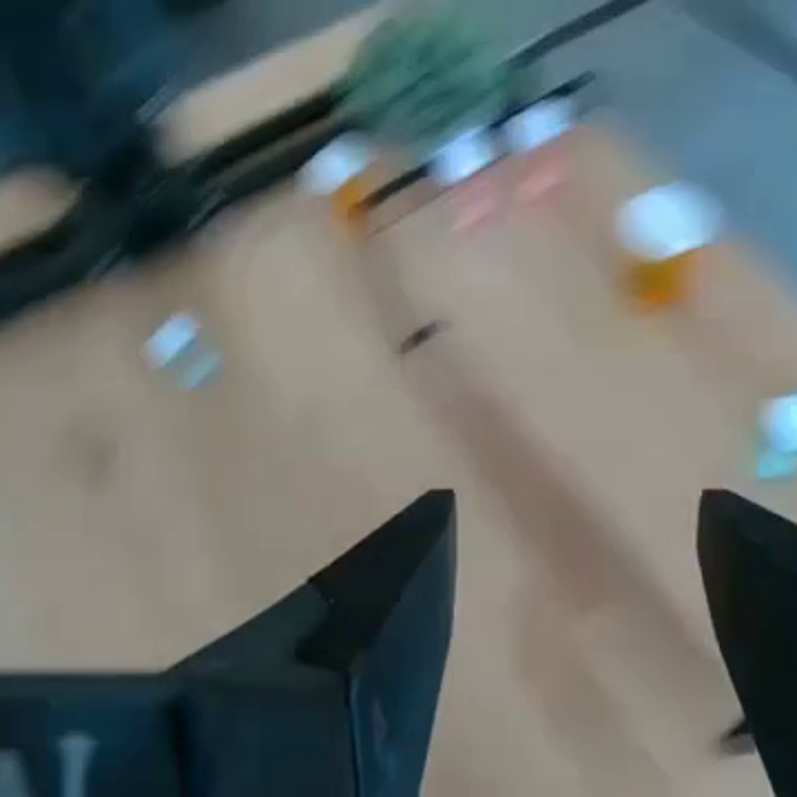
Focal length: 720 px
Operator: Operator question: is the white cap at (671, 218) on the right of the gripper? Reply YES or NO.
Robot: YES.
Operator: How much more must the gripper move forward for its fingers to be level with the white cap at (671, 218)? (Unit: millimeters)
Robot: 323 millimeters.
